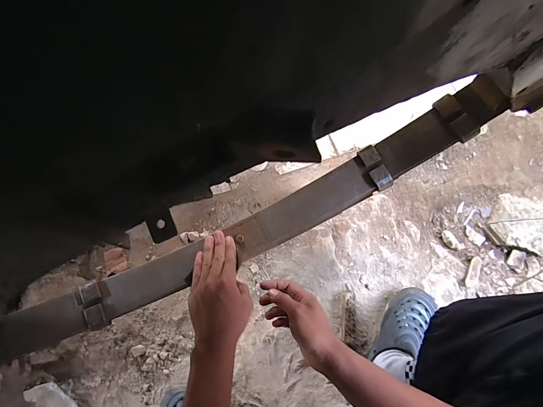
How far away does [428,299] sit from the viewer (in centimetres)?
66.9

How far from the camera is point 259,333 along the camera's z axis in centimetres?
68.0

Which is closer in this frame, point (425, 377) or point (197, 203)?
point (425, 377)

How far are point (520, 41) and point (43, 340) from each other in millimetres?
659

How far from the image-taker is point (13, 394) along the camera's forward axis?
59.7 centimetres

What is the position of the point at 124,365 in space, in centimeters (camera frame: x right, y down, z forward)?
(-33.9, 37.4, 65.5)

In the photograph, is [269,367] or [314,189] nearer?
[314,189]

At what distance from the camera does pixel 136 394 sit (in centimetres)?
64.0

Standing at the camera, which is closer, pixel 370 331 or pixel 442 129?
pixel 442 129

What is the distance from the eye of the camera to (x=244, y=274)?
2.381 ft

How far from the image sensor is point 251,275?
0.727 meters

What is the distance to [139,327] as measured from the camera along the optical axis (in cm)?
67.9

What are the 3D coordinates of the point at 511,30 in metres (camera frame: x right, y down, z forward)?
(0.177, -0.127, 0.239)

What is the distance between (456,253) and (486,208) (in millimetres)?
158

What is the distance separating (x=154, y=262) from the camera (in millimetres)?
485

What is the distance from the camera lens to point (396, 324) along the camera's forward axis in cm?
63.1

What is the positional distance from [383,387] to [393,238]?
0.451 m

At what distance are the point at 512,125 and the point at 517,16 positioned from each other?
0.842 m

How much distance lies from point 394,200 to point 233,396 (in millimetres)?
626

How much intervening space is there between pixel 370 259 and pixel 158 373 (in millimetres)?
566

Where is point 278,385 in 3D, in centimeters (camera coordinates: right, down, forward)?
(1.5, 41.0, 64.7)

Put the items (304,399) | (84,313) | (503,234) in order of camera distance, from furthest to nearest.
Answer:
(503,234) > (304,399) > (84,313)

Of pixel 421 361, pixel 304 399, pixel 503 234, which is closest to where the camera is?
pixel 421 361
